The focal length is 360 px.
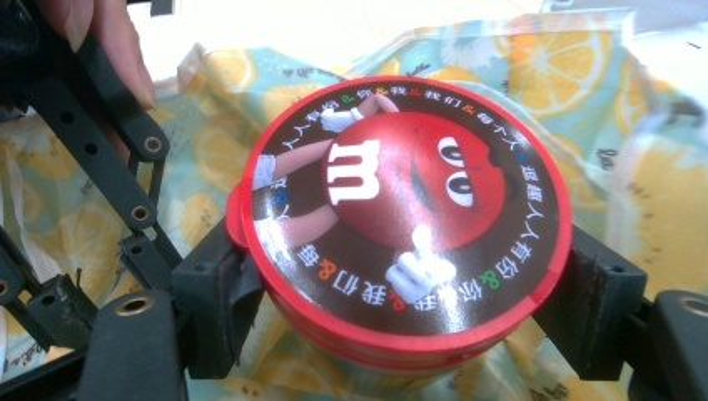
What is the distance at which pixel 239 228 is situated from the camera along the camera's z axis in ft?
0.23

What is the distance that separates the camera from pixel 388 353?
2.11 inches

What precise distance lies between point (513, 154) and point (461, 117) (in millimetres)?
13

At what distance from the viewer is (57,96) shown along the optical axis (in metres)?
0.10

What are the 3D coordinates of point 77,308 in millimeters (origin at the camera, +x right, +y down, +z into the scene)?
(-85, 33, 112)

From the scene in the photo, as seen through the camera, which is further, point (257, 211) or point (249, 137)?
point (249, 137)

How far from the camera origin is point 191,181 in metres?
0.17

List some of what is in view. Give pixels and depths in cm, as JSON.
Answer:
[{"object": "lemon-print bag", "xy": [576, 82], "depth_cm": 13.2}, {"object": "candy tin", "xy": [404, 218], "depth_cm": 6.2}]

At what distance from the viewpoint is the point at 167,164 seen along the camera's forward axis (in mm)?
171

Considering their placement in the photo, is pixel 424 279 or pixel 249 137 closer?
pixel 424 279

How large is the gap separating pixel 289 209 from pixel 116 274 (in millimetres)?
135

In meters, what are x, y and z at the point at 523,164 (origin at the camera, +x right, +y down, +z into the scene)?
(0.032, -0.007, 0.069)

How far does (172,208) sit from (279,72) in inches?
3.10

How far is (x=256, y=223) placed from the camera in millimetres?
62

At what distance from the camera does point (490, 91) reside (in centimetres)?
15.9

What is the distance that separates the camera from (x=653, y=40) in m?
0.28

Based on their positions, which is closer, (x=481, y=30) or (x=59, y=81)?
(x=59, y=81)
